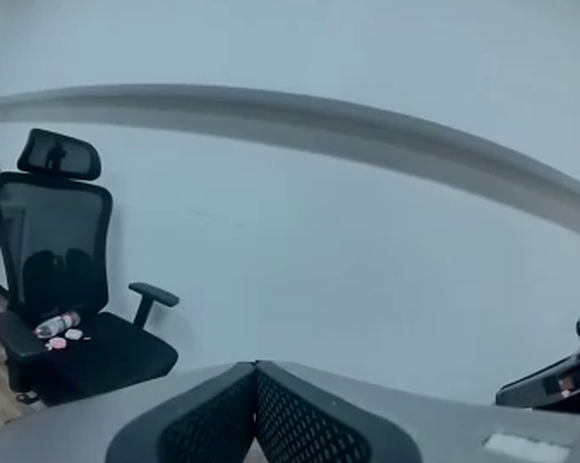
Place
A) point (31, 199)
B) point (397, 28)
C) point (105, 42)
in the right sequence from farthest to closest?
1. point (105, 42)
2. point (397, 28)
3. point (31, 199)

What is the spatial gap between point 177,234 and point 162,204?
15.4 cm

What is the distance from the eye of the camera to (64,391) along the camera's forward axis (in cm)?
50.0

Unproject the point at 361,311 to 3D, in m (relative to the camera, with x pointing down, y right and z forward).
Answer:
(0.314, 0.285, 1.003)

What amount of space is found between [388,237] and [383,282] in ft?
0.569

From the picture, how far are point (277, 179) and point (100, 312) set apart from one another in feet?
3.252

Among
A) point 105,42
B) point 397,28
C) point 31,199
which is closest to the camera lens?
point 31,199

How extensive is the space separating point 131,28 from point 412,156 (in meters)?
1.379

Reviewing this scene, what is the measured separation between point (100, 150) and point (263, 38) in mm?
971

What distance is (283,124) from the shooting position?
1.001 meters

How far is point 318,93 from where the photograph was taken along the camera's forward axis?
0.838 m

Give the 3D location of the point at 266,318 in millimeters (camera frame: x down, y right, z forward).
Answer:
(361, -92, 1044)

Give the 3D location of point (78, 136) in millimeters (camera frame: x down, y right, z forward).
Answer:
(-541, -1163, 1113)

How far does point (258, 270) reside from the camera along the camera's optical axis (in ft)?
3.405

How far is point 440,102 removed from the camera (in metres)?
0.797

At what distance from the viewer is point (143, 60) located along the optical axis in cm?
89.4

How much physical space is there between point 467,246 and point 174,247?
1.224m

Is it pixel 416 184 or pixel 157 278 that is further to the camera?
pixel 157 278

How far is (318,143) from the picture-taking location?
991 mm

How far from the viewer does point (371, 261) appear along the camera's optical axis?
38.98 inches

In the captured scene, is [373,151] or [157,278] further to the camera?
[157,278]

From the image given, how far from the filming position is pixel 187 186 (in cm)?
105.5

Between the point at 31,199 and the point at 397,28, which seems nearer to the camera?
the point at 31,199
